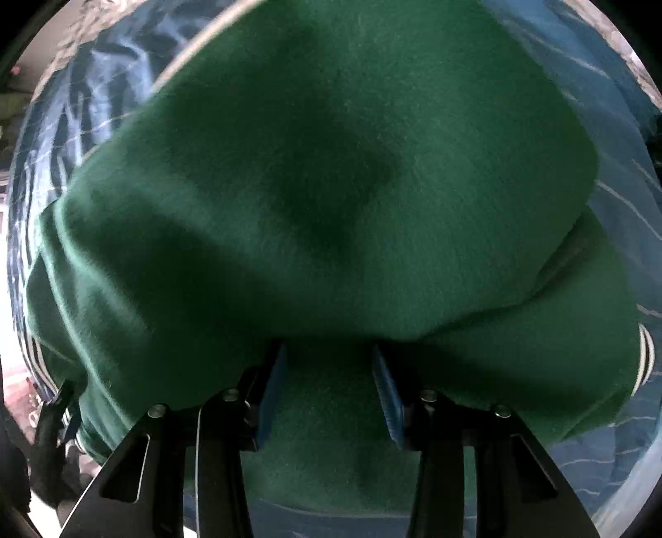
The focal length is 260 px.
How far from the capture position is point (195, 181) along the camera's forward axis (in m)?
0.12

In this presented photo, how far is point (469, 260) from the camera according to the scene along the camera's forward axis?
10.4 cm

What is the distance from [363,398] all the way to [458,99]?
171 millimetres

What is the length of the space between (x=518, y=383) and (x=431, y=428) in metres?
0.09

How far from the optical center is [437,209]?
0.11 m

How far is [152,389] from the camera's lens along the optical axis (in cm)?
12.2

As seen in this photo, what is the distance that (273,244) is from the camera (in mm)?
115

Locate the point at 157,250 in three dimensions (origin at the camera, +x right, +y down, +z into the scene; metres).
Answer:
(-0.103, -0.017, 0.125)

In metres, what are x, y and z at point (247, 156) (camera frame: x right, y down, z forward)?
(-0.044, -0.066, 0.120)

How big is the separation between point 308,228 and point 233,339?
0.219ft

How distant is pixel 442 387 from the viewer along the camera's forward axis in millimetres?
110

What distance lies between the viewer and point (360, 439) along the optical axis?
11.4 centimetres

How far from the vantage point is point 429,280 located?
0.11 metres

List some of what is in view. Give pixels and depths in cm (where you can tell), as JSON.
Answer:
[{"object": "blue sheet", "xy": [612, 137]}, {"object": "green garment", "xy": [331, 174], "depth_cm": 11.3}, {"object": "dark strap", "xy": [49, 431]}]

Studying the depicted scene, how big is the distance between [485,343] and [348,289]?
0.246 feet
